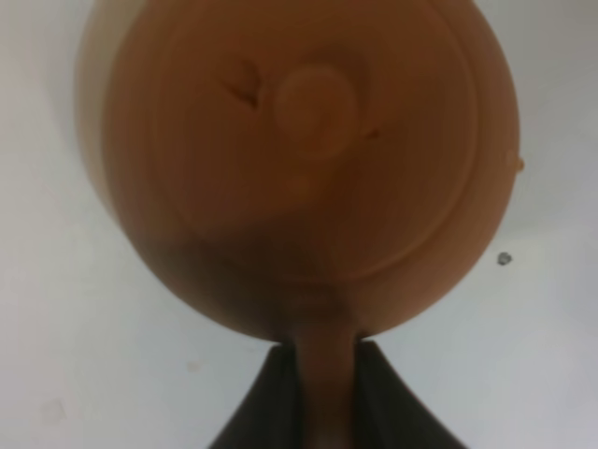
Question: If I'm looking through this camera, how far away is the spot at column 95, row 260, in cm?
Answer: The depth is 19 cm.

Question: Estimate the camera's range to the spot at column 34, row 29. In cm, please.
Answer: About 16 cm from the camera.

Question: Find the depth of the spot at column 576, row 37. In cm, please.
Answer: Maybe 17 cm.

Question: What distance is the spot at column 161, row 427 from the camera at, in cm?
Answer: Somewhere near 20 cm.

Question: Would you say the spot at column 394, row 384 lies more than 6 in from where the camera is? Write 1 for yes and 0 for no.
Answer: 0

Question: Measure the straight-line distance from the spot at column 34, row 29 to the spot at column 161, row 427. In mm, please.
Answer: About 137 mm apart.

